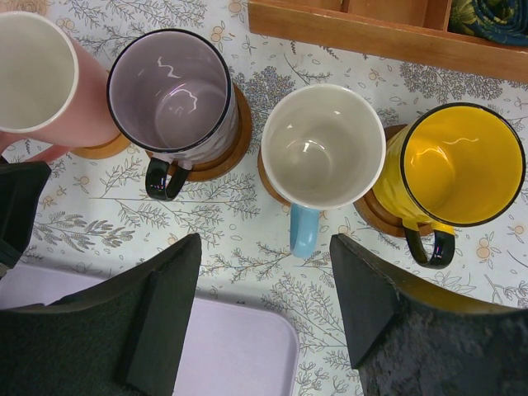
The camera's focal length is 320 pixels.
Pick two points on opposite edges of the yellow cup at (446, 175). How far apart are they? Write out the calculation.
True size ≈ 8.7 cm
Edge pixels: (403, 129), (488, 220)
Apparent size = √((488 - 403)² + (220 - 129)²) = 125 px
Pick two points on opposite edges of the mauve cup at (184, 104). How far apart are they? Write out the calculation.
True size ≈ 8.4 cm
Edge pixels: (123, 133), (232, 83)
Apparent size = √((232 - 123)² + (133 - 83)²) = 120 px
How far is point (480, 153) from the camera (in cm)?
25.9
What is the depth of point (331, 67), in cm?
32.3
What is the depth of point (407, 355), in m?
0.070
